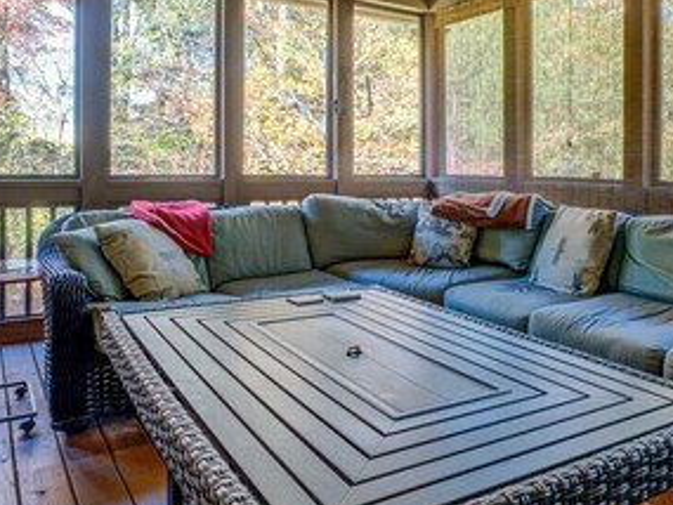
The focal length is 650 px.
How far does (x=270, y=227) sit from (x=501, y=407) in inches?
113

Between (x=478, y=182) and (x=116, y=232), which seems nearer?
(x=116, y=232)

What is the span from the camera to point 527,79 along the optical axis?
177 inches

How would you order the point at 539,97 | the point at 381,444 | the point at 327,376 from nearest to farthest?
the point at 381,444 < the point at 327,376 < the point at 539,97

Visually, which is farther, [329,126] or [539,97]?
[329,126]

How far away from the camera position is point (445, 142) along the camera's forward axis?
5.45 meters

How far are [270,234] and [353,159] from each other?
1469 millimetres

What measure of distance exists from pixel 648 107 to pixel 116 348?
3082 mm

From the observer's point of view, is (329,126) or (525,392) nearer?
(525,392)

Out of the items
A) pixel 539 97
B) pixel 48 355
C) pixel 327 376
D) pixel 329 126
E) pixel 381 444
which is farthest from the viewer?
pixel 329 126

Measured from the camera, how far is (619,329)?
102 inches

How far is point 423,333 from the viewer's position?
2.11 meters

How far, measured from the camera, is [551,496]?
1.08 meters

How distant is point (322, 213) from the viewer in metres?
4.36

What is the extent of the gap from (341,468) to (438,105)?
4655 mm

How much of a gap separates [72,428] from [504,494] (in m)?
2.52

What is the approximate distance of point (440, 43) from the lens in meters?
5.43

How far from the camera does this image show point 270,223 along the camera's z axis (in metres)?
4.19

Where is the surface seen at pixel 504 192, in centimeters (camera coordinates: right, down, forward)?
(118, -42, 442)

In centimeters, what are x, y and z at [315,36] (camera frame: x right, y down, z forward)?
(-15, -174, 516)

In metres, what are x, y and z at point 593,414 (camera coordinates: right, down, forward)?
(0.55, 0.34, 1.37)

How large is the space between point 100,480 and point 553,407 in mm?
1874

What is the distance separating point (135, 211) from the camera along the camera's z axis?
3880 millimetres
